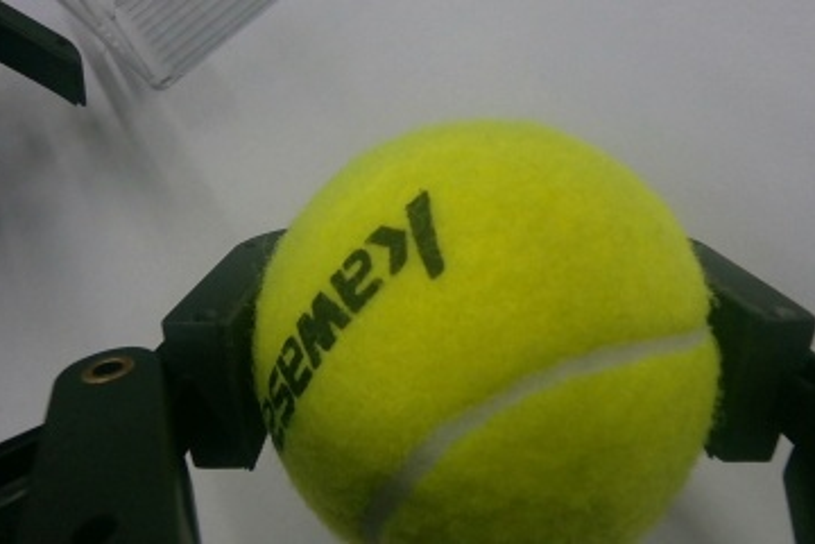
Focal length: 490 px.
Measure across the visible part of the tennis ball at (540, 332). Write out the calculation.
Physical size ≈ 6.1 cm
Edge pixels: (256, 332), (709, 332)
Size in the image = 709 - 256 = 453 px
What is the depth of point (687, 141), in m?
0.16
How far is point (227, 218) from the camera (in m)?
0.21
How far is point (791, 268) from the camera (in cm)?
13.8
